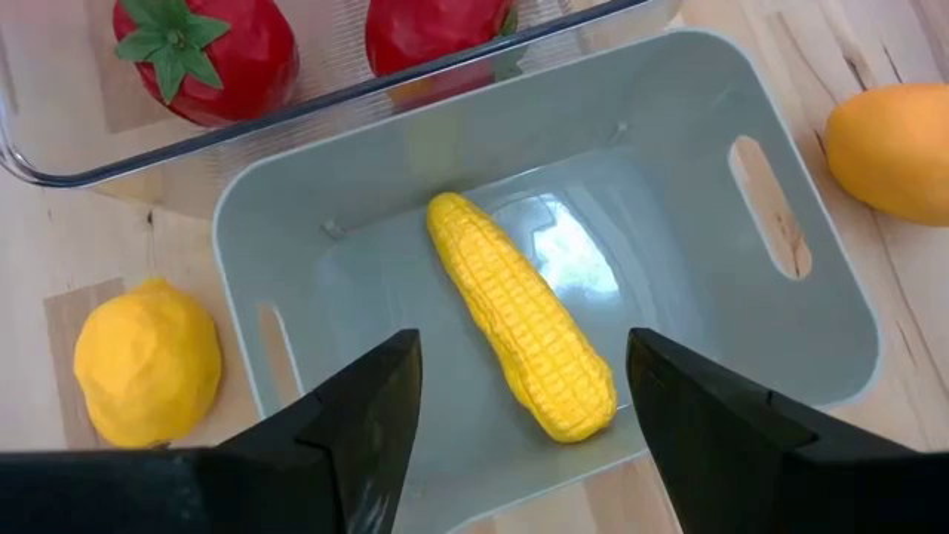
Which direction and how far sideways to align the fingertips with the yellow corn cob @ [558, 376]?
Right by 2.1cm.

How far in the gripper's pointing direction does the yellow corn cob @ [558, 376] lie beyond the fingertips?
6.8cm.

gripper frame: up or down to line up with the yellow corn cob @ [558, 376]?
Down.

